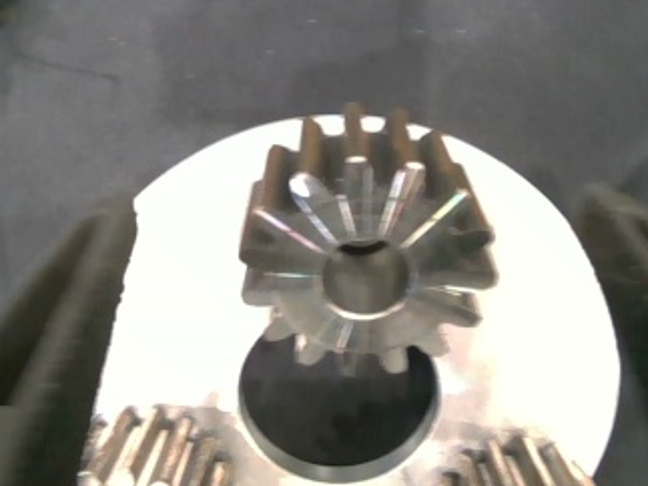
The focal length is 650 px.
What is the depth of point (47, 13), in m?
0.148
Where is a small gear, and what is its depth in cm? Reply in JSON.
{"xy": [364, 254], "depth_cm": 11.5}
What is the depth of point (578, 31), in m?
0.144
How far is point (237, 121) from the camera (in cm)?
15.3
